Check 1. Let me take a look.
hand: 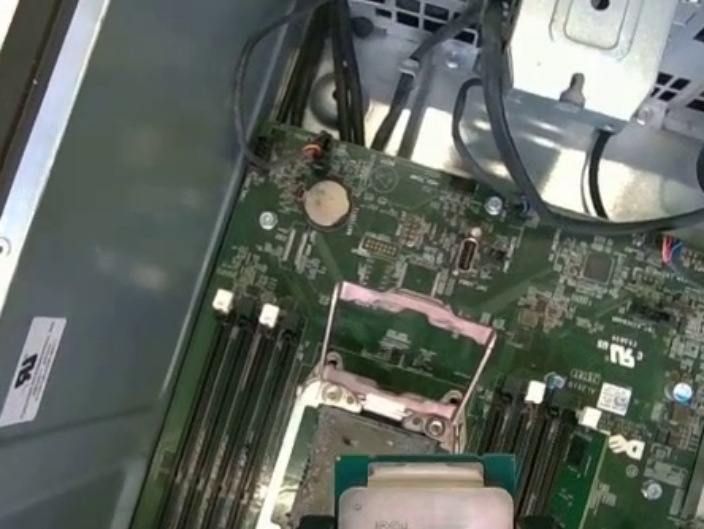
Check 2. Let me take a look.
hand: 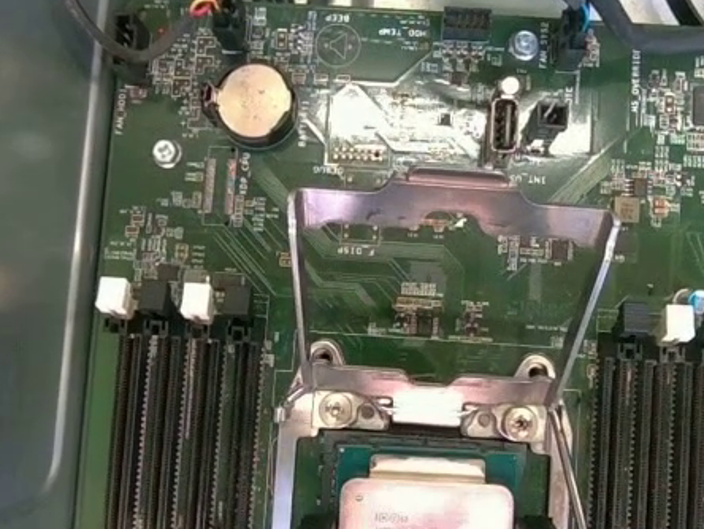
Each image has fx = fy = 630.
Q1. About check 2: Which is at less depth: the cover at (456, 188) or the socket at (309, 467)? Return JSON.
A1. {"estimate": "cover"}

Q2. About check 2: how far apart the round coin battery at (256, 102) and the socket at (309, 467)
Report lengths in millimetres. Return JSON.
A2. {"estimate_mm": 96}

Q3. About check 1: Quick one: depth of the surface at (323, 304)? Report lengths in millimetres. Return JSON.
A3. {"estimate_mm": 279}

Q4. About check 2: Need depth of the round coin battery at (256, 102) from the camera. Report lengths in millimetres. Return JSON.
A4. {"estimate_mm": 169}

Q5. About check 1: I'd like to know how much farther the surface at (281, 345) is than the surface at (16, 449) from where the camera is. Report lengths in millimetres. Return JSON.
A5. {"estimate_mm": 100}

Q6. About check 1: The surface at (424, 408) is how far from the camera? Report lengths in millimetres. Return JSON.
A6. {"estimate_mm": 260}

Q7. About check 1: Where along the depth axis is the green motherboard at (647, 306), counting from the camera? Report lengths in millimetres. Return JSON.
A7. {"estimate_mm": 267}

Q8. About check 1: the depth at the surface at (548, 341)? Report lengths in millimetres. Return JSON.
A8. {"estimate_mm": 269}

